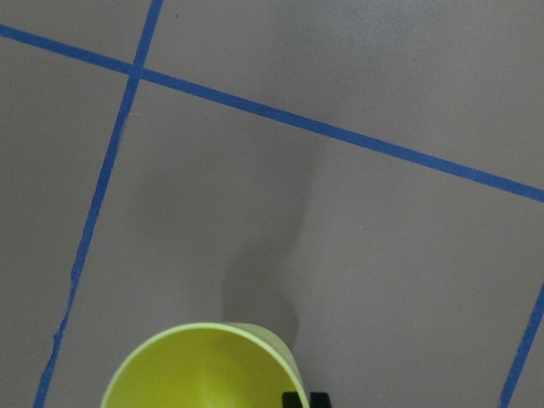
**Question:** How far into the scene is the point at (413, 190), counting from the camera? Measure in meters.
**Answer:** 0.343 m

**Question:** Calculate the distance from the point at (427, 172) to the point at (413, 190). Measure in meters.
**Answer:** 0.020 m

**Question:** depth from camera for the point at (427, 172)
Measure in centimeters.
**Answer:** 34.2 cm

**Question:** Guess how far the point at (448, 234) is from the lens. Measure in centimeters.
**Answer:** 34.5 cm

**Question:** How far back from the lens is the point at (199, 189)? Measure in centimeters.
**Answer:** 35.3 cm

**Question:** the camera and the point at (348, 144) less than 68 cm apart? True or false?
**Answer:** true

